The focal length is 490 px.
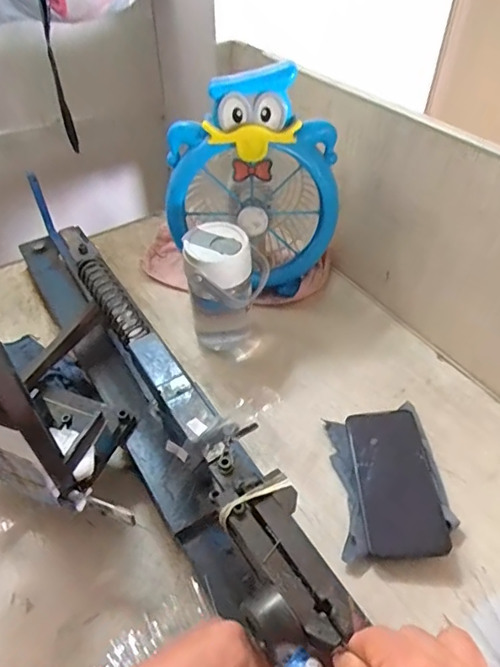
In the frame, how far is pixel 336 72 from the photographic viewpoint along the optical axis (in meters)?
1.259

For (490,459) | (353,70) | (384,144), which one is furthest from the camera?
(353,70)

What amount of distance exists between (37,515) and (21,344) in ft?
0.863

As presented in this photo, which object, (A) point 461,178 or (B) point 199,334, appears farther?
(B) point 199,334

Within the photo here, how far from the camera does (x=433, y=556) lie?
1.494 feet

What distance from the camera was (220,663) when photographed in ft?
0.942

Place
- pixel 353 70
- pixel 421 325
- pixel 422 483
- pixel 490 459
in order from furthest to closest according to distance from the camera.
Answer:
pixel 353 70, pixel 421 325, pixel 490 459, pixel 422 483

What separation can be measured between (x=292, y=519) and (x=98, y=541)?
196 millimetres

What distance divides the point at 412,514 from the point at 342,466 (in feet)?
0.290

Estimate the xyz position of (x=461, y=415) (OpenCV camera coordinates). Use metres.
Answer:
(0.254, 0.098, 0.583)

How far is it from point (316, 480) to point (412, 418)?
130mm

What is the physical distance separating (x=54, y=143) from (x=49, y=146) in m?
0.013

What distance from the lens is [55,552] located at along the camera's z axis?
1.571 feet

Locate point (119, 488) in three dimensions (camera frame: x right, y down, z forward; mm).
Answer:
(-140, 166, 518)

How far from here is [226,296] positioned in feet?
1.885

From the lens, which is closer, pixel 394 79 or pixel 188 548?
pixel 188 548

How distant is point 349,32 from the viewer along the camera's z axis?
3.961 ft

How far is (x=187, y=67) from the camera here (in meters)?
0.908

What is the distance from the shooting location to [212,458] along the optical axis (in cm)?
37.4

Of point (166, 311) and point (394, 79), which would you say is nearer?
point (166, 311)

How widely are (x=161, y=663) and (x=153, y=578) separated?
0.582 ft

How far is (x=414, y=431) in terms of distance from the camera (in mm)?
537

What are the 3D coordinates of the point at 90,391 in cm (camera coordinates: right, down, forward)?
(-20.9, 7.6, 63.7)
